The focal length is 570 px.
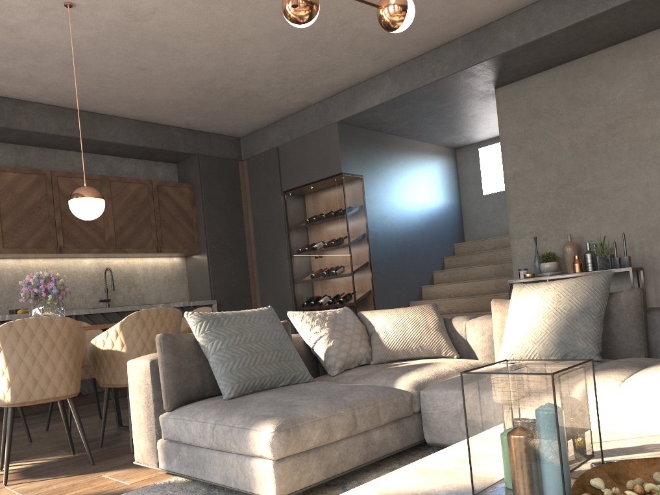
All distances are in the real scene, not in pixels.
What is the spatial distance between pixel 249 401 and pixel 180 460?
1.37 feet

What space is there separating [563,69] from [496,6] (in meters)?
1.03

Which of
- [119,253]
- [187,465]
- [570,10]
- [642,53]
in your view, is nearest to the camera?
[187,465]

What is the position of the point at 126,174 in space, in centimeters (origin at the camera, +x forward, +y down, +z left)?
(697, -87, 244)

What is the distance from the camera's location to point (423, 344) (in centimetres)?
329

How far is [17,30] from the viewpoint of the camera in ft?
14.8

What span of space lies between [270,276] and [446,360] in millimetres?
4309

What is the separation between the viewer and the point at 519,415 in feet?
3.54

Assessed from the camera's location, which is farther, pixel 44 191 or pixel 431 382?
pixel 44 191

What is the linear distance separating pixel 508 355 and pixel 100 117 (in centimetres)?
523

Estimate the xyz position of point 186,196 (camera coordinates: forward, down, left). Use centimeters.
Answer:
(711, -62, 176)

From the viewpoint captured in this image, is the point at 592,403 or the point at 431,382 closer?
the point at 592,403

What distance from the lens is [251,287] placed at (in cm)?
740

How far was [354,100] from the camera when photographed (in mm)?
6285

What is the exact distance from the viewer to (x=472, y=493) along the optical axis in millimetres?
1168

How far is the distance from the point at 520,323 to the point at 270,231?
15.5 feet

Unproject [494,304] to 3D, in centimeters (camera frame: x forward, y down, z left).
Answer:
(319, 32, -92)

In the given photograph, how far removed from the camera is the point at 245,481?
2.09m

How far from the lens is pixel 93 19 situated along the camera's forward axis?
4466 millimetres

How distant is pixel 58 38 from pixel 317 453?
13.5 feet

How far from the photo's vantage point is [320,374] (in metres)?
3.34

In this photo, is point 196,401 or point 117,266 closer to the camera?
point 196,401

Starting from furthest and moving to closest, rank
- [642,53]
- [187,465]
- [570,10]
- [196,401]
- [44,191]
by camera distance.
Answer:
[44,191] > [642,53] > [570,10] > [196,401] > [187,465]
